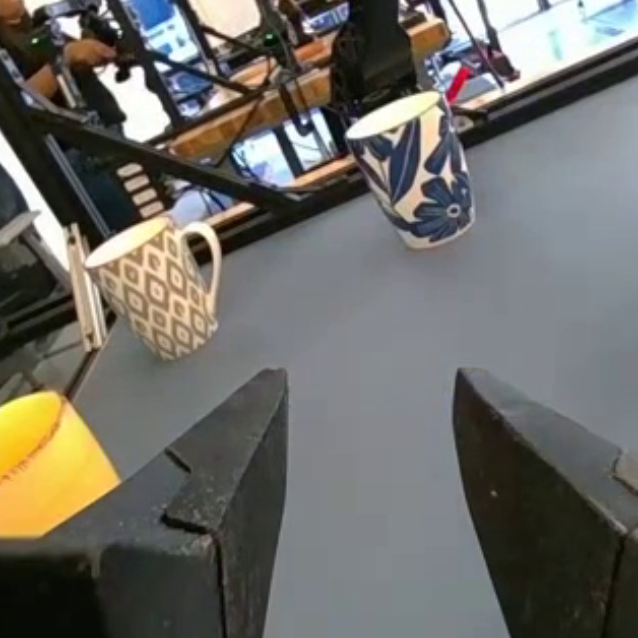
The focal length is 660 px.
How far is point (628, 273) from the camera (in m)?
0.394
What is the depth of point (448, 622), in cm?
25.6
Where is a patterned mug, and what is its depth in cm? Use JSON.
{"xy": [405, 145], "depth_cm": 50.7}
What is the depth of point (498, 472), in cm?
8.5
